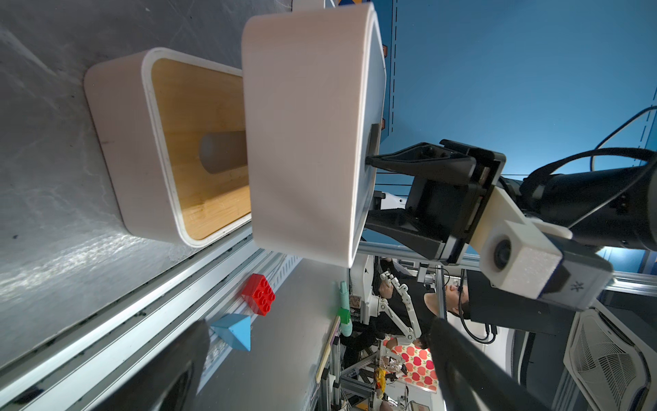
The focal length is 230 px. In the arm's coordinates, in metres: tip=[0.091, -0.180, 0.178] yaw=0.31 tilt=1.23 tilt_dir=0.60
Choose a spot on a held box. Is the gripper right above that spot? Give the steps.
Held box: at (306, 141)
Going straight down, the gripper lands at: (79, 265)
Offset right in the picture ≈ 0.027 m
Offset up in the picture ≈ 0.073 m
Picture right, in the arm's axes = (cos(yaw), sin(yaw)) = (cos(0.31), sin(0.31)) = (0.952, 0.305)
Picture up, in the arm's axes = (-sin(yaw), cos(yaw)) = (-0.305, 0.952)
Move = offset right × picture right + offset up × picture up = 0.027 × (0.952, 0.305) + 0.073 × (-0.305, 0.952) = (0.003, 0.078) m
Goal = tip + move = (0.091, -0.180) + (0.003, 0.078) = (0.094, -0.102) m
Length of the move = √(0.003² + 0.078²) = 0.078 m
Lined up (within 0.02 m)? 0.078 ≥ 0.02, so no
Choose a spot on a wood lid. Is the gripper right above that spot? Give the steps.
Wood lid: at (198, 141)
Going straight down, the gripper lands at: (79, 265)
Offset right in the picture ≈ 0.052 m
Offset up in the picture ≈ 0.076 m
Picture right, in the arm's axes = (cos(yaw), sin(yaw)) = (cos(0.31), sin(0.31)) = (0.952, 0.305)
Picture up, in the arm's axes = (-sin(yaw), cos(yaw)) = (-0.305, 0.952)
Move = offset right × picture right + offset up × picture up = 0.052 × (0.952, 0.305) + 0.076 × (-0.305, 0.952) = (0.026, 0.088) m
Goal = tip + move = (0.091, -0.180) + (0.026, 0.088) = (0.117, -0.092) m
Length of the move = √(0.026² + 0.088²) = 0.092 m
Lined up (within 0.02 m)? 0.092 ≥ 0.02, so no
